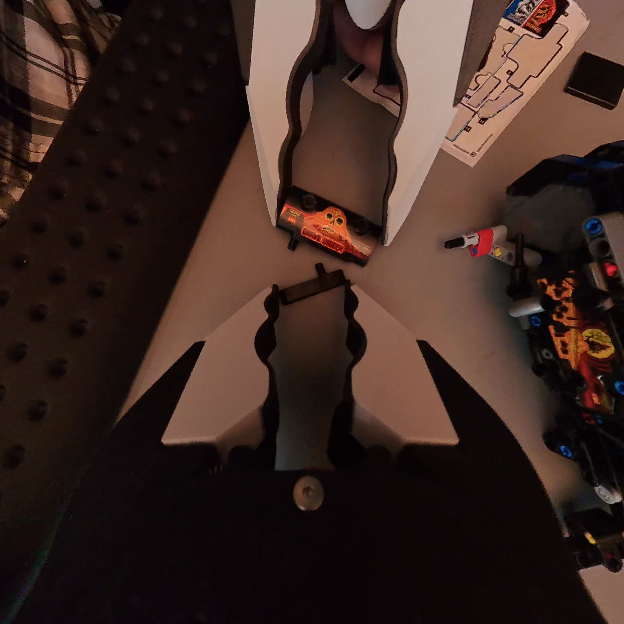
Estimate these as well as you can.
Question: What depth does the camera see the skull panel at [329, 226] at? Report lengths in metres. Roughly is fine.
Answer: I'd estimate 0.15 m.

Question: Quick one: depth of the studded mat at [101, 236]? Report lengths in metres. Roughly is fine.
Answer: Maybe 0.14 m.

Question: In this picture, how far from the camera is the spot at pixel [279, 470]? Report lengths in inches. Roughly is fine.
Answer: Estimated at 5 in.

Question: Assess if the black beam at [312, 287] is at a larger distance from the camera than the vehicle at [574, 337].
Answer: yes

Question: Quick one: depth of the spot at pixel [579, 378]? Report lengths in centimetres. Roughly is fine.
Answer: Roughly 10 cm.

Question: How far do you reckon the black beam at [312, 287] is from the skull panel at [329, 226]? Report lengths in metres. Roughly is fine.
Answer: I'd say 0.03 m.

